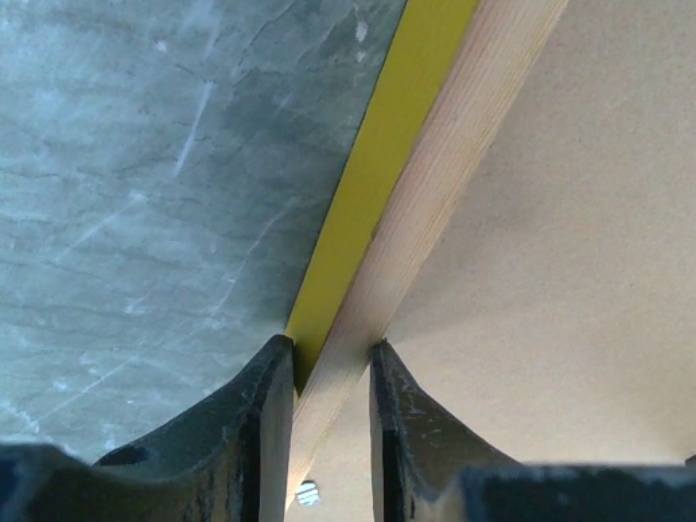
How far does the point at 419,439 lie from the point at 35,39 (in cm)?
8.2

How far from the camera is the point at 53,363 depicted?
0.142m

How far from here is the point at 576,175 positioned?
0.134 m

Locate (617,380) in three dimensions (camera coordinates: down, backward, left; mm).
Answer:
(47, -225, -106)

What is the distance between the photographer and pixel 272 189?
122 mm

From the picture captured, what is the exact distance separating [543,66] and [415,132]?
30 millimetres

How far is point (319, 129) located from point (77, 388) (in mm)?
96

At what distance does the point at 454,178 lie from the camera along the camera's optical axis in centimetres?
11.3

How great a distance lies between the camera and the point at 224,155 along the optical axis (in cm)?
11.3

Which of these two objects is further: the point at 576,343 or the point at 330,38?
the point at 576,343

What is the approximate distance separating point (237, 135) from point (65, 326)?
0.064 m

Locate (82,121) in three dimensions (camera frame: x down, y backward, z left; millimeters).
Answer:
(-24, -100, 45)

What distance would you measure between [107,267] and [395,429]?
0.243 ft

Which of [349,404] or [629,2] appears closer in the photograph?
[629,2]

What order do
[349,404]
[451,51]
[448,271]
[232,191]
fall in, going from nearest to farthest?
1. [451,51]
2. [232,191]
3. [448,271]
4. [349,404]

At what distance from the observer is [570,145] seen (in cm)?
12.8

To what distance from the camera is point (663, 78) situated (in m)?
0.121

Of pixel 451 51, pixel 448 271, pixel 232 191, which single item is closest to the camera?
pixel 451 51

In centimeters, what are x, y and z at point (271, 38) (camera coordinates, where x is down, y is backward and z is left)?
(-3.7, -9.9, 1.3)

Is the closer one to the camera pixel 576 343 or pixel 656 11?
pixel 656 11

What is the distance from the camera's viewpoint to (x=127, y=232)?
12.0 centimetres

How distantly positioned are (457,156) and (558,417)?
16.6 centimetres

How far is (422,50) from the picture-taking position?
0.100 meters
